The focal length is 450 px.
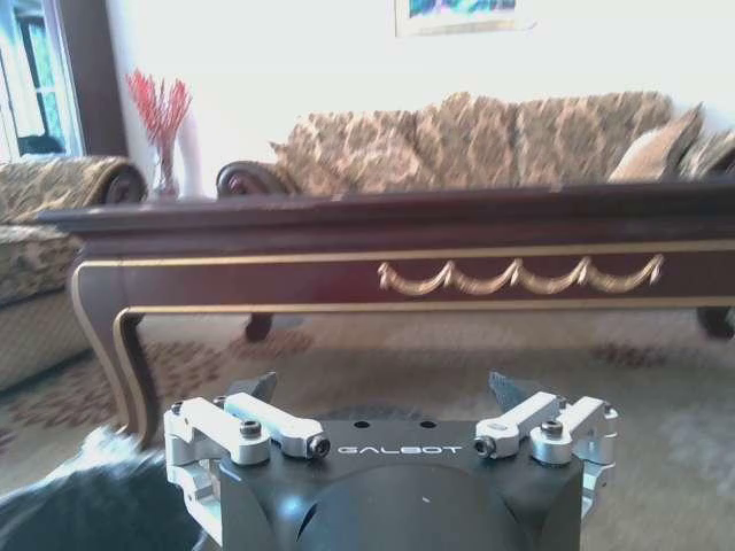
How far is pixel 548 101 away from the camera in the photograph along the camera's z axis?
91.67 inches

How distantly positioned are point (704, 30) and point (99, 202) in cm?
304.8

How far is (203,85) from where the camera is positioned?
9.283 ft

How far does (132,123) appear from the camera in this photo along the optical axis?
9.647ft

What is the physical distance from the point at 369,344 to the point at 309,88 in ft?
6.20

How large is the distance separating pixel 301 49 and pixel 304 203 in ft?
7.72

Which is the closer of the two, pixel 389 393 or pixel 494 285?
pixel 494 285

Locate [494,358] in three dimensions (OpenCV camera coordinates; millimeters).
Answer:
(396, 240, 1344)

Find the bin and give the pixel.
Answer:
(80, 511)

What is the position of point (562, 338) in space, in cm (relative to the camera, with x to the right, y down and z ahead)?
(66.1, 19.7, 148.0)

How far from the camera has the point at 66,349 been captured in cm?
136.6

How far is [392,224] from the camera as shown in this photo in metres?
0.75

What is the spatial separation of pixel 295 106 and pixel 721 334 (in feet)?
7.93

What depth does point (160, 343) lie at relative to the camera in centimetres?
162.4

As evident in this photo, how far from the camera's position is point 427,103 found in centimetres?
248.1

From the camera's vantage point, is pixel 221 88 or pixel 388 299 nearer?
pixel 388 299

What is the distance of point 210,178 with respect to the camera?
9.549 feet

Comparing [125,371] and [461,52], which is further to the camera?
[461,52]
